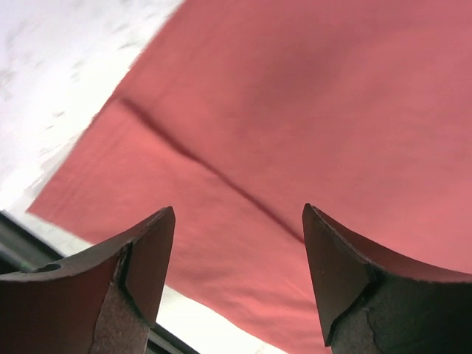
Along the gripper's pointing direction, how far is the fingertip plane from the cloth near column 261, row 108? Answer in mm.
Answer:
99 mm
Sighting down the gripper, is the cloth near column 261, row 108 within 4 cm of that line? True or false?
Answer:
True
